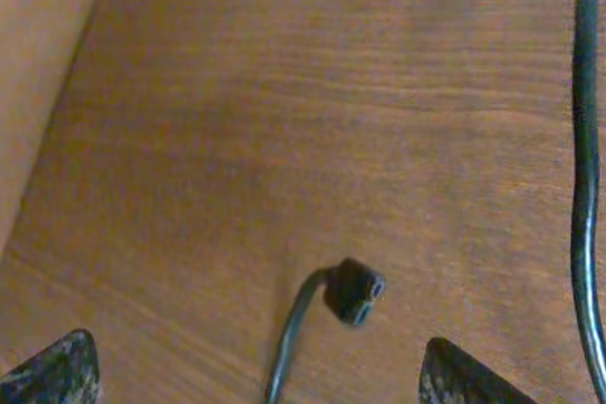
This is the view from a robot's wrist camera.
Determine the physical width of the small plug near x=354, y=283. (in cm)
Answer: Close to 2.2 cm.
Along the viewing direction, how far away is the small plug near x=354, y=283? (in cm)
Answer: Depth: 20.4 cm.
